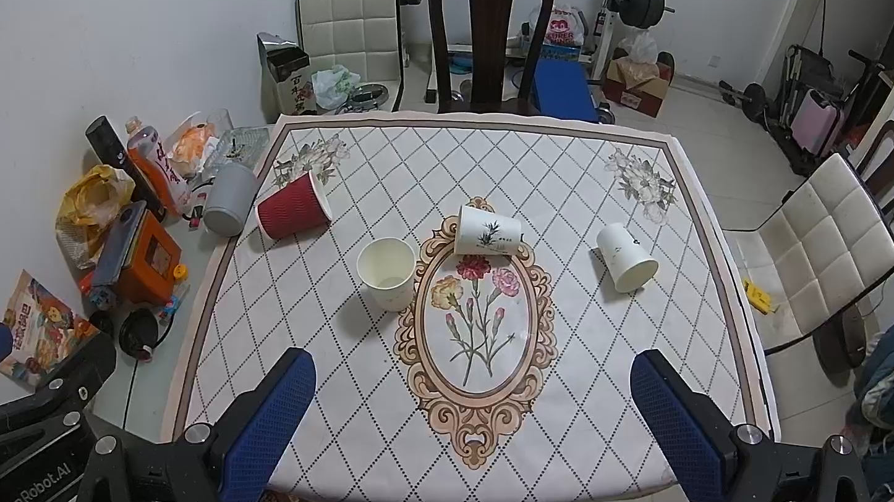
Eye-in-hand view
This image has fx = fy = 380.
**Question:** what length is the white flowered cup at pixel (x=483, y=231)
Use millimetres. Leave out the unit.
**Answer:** 93

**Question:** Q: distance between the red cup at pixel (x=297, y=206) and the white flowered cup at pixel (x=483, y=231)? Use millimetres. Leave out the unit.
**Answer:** 286

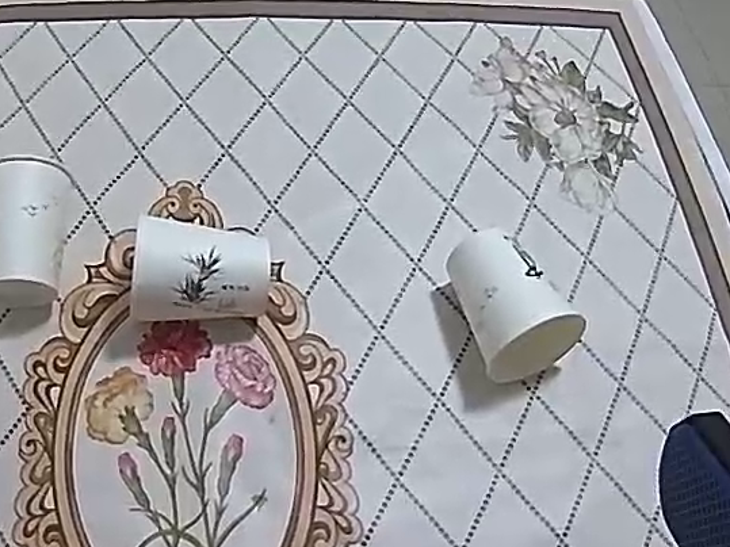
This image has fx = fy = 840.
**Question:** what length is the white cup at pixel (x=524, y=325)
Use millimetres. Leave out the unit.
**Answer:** 105

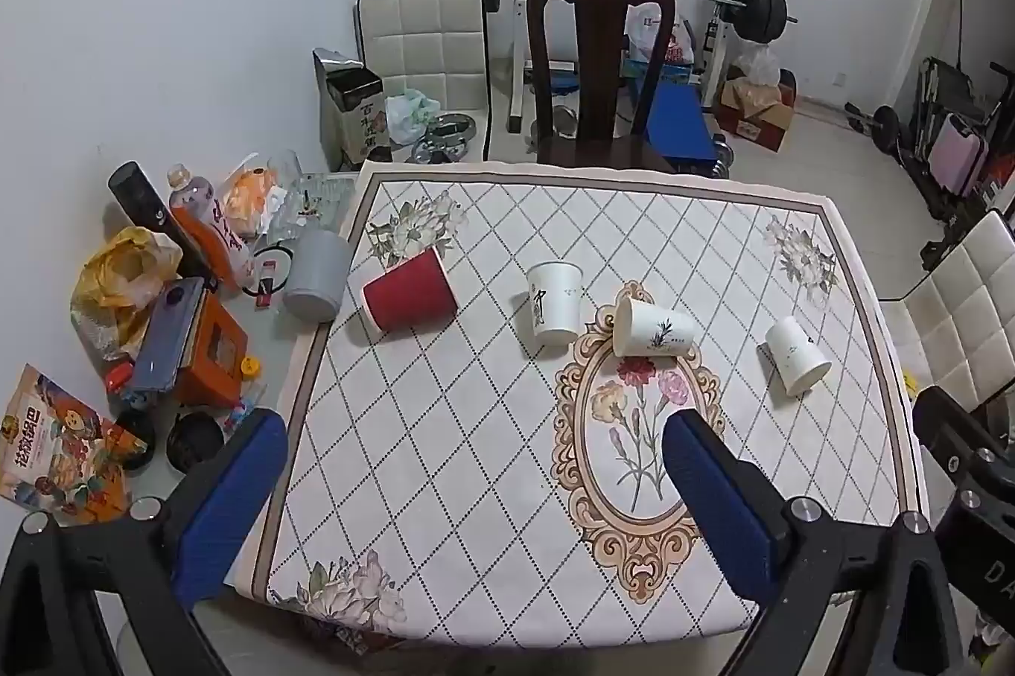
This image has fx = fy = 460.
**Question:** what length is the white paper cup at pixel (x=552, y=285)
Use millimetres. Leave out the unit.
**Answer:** 104

